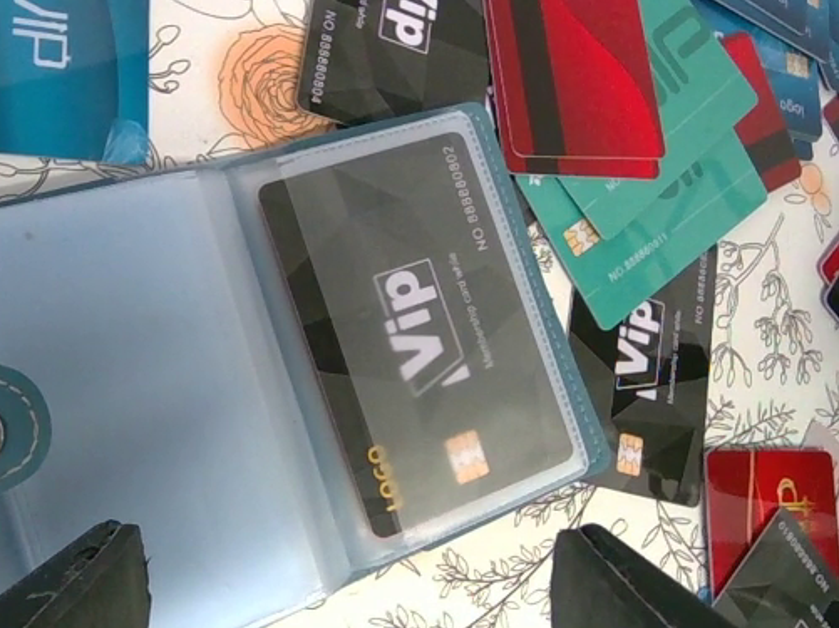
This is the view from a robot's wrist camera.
Q1. Cutting a strip off one side of this photo to lose the black VIP card located at [397, 52] but keep the red VIP card located at [565, 29], which side should I cut, right or left? Format: JSON
A1. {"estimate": "left"}

Q2. Moving sideways, through which edge could the red VIP card located at [565, 29] leave the frame only after the longer trip: right or left? Format: JSON
A2. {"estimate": "left"}

